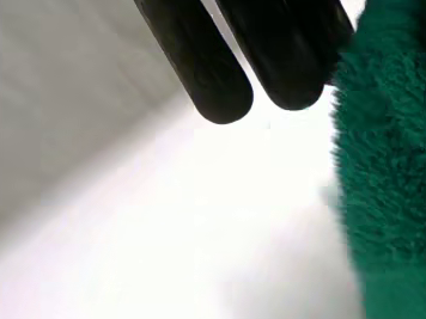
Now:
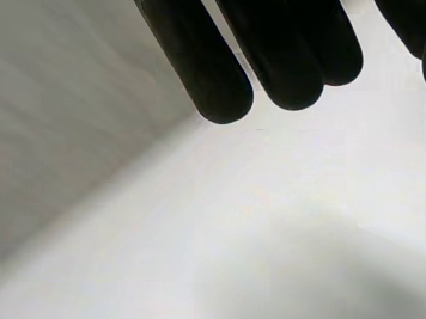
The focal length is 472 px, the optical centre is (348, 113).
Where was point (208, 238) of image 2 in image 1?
[189, 186]
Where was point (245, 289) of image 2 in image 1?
[220, 226]
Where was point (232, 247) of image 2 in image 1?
[210, 192]
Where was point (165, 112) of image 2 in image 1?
[155, 80]
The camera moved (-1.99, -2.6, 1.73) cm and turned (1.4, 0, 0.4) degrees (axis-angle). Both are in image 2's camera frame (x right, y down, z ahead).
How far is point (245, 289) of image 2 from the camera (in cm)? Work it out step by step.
Same point in image 1: (220, 226)
Lens distortion: small
Corrected for the turn = (220, 226) rotated by (-1.4, 0, -0.4) degrees = (220, 239)
Disparity in y = 239 - 289 = -50 px
Pixels from centre = 239 - 113 = 126 px
Depth = (focal length * move down - pixels from centre * move ahead) / disparity = (472 * (-2.6) - 126 * 1.73) / (-50) = (-1227.2 - 217.98) / (-50) = -1445.18 / (-50) = 28.9 cm
